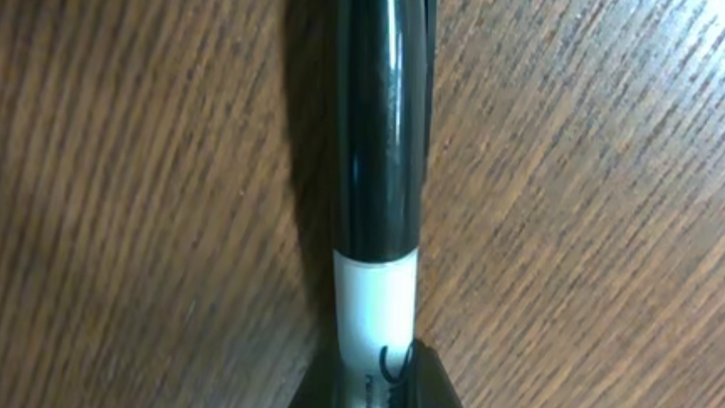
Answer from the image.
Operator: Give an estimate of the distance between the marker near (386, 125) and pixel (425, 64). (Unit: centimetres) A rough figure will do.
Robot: 1 cm
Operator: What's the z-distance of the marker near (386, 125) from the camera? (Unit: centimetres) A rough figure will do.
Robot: 7 cm
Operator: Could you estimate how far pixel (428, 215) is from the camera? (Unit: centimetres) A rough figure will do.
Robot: 9 cm
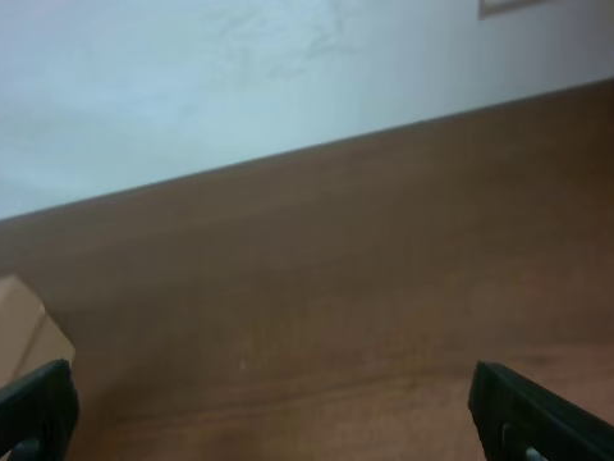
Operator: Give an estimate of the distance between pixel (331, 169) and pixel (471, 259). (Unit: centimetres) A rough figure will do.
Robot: 24 cm
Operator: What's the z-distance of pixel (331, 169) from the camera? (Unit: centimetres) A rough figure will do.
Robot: 57 cm
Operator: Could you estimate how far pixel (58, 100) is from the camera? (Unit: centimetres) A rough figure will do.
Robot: 54 cm
